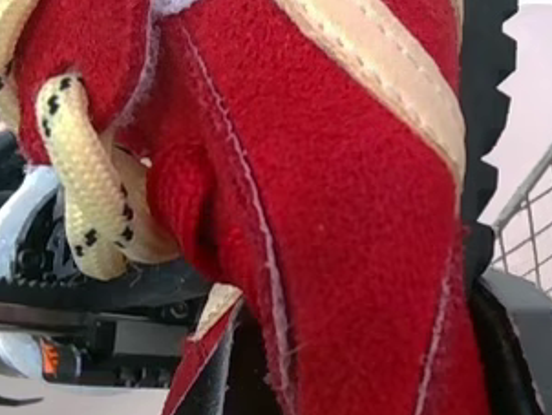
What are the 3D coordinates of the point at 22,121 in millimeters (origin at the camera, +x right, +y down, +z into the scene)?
(-31, -11, 92)

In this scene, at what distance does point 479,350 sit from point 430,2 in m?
0.039

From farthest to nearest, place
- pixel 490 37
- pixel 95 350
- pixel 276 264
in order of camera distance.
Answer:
pixel 95 350 > pixel 490 37 > pixel 276 264

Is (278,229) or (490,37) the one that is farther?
(490,37)

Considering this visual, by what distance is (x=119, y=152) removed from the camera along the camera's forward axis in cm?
8.4

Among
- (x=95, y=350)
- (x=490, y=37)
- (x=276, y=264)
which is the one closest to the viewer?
(x=276, y=264)

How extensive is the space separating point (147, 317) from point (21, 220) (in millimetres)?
49

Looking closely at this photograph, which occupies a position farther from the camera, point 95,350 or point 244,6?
point 95,350

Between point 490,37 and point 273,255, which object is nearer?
point 273,255

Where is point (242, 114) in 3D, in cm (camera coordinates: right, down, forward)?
(-0.3, -0.9, 6.9)

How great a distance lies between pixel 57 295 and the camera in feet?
0.553

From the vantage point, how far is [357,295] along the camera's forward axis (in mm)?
62

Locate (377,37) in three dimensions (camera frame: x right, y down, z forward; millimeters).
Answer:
(10, -17, 72)

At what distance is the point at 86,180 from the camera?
0.267 ft

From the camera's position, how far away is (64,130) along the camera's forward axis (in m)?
0.080

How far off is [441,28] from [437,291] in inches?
1.28

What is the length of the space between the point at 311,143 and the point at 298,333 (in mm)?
17

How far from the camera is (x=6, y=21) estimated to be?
0.086 m

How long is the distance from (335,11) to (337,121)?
0.013 metres

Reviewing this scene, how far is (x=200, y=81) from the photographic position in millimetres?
72

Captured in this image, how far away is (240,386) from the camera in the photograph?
0.206 feet

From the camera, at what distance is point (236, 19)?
2.86 inches
